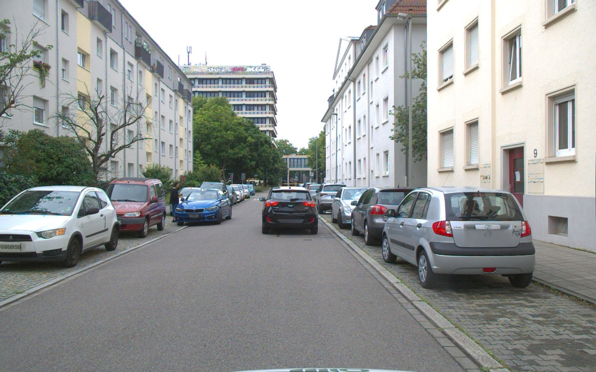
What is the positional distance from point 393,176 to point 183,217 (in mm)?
13138

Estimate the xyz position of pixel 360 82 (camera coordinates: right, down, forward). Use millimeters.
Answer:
(4586, -7645, 39977)

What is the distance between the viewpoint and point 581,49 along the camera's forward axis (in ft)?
34.4

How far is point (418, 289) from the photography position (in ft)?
24.3

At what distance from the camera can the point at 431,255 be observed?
24.1 ft

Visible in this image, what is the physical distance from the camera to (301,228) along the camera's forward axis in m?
15.7

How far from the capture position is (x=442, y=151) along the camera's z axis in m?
20.0

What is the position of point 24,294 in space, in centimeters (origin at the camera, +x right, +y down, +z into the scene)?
(-412, 157, 741)

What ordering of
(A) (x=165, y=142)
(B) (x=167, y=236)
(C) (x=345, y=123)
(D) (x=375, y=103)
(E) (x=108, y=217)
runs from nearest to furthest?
(E) (x=108, y=217), (B) (x=167, y=236), (D) (x=375, y=103), (C) (x=345, y=123), (A) (x=165, y=142)

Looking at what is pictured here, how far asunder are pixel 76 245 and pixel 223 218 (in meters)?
11.5

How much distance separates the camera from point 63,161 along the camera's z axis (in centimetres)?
2358

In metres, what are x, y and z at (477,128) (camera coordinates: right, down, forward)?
(5.76, -1.72, 16.52)

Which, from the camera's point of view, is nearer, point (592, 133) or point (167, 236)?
point (592, 133)

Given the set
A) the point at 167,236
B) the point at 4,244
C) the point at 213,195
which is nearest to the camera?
the point at 4,244

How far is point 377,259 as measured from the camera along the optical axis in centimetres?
1023

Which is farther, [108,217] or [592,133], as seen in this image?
[108,217]

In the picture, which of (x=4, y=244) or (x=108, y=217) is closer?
(x=4, y=244)

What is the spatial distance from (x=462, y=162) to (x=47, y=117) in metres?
22.7

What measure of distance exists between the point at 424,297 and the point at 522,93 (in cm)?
861

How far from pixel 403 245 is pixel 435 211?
1.42m

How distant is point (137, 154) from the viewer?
148ft

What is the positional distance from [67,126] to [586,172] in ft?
95.4

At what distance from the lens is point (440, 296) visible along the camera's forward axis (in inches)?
272
